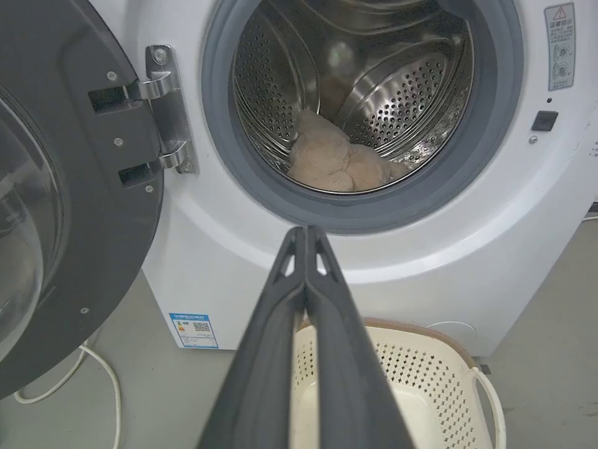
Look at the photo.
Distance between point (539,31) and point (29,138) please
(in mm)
458
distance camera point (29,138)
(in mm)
243
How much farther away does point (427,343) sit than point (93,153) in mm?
209
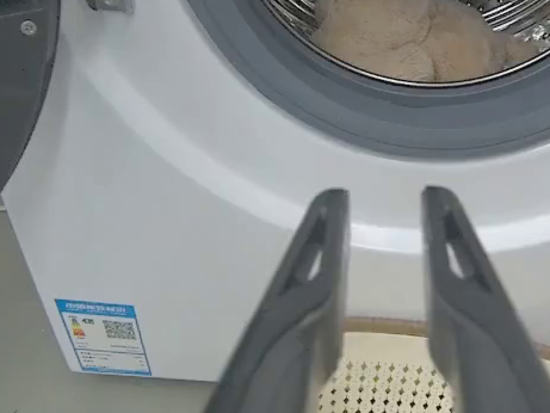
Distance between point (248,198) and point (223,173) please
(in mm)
26
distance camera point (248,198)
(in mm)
454
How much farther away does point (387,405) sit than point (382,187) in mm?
116
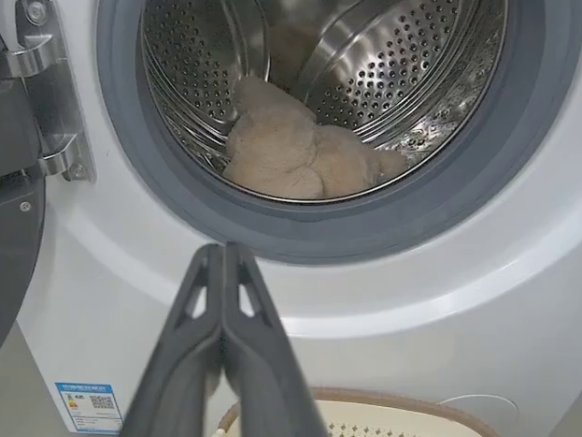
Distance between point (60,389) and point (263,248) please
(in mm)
320
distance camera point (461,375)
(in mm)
498
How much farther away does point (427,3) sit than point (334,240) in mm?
250
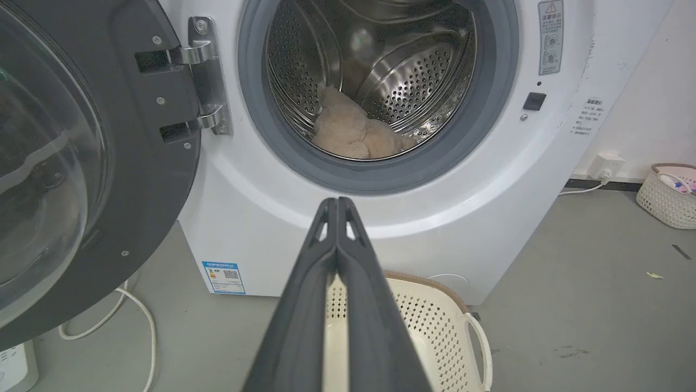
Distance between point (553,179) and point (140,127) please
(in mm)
531
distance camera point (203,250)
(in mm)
493
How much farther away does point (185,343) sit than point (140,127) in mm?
255
